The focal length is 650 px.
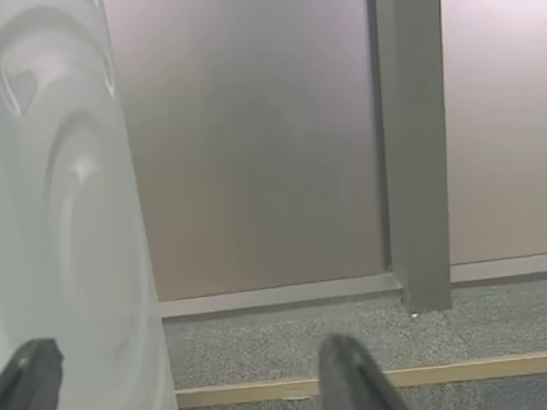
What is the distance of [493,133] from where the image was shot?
4.461 feet

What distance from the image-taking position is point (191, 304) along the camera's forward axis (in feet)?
4.484

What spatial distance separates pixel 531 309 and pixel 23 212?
108.3 centimetres

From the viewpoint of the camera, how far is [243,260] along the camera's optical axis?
1.405 metres

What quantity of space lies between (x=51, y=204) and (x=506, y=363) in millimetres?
880

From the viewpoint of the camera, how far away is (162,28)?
50.51 inches

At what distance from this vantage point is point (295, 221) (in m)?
1.393

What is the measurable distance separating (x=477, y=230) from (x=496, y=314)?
20.5 centimetres

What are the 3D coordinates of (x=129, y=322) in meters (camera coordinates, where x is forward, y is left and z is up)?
(0.676, 0.156, -0.126)

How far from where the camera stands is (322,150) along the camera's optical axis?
1.362m

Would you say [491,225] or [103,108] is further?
[491,225]

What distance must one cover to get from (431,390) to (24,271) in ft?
2.834

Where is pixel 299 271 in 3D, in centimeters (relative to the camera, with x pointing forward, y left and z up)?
(141.9, -5.1, -14.5)

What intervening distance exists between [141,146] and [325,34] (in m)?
0.424

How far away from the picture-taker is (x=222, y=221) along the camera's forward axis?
54.42 inches

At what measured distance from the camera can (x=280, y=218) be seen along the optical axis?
1390mm

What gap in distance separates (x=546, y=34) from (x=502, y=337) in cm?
58.0

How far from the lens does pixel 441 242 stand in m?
1.314

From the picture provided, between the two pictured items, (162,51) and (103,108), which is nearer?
(103,108)

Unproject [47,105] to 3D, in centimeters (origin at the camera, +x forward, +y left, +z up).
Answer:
(51.6, 18.4, 8.1)
